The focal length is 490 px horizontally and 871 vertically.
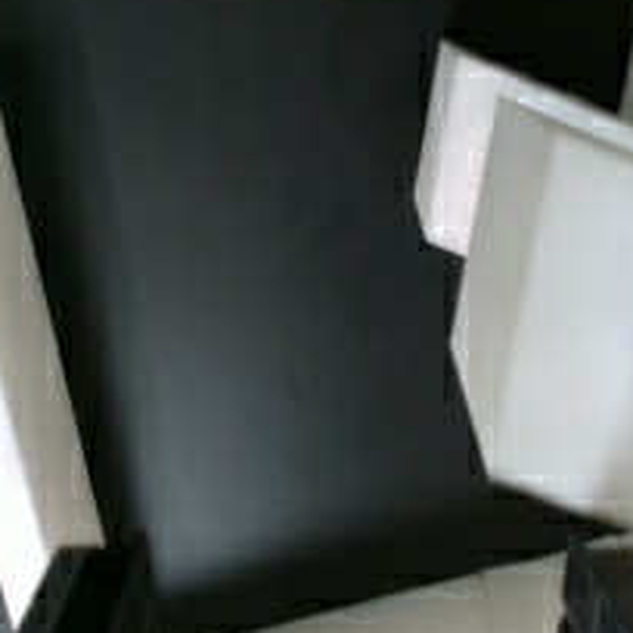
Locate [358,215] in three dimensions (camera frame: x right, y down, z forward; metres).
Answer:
(0.015, -0.021, 0.180)

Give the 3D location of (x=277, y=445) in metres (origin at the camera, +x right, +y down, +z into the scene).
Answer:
(-0.016, 0.029, 0.199)

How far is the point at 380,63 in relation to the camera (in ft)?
0.556

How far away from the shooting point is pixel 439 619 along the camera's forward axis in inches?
7.53

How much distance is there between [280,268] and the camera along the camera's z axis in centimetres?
18.5

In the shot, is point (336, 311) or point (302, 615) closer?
point (336, 311)

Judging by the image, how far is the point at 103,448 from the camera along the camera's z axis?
204 millimetres

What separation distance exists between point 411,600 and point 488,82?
0.120 metres

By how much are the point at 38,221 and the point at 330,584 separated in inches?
5.55

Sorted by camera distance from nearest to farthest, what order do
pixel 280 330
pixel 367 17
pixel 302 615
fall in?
pixel 367 17
pixel 280 330
pixel 302 615

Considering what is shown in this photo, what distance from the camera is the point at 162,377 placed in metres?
0.196

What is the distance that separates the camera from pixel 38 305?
0.186 metres

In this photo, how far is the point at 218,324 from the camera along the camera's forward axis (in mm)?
191

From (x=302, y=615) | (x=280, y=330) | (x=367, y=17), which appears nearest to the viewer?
(x=367, y=17)

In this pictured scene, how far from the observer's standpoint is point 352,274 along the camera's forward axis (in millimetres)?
184

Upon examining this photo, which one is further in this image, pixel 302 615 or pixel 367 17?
pixel 302 615

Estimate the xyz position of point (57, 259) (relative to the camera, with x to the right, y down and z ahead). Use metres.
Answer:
(-0.099, -0.012, 0.189)

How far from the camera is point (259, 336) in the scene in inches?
7.51

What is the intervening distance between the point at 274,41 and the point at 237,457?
93mm

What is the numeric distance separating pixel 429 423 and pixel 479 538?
0.036 metres

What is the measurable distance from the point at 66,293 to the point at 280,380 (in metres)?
0.085

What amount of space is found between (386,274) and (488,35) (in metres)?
0.058
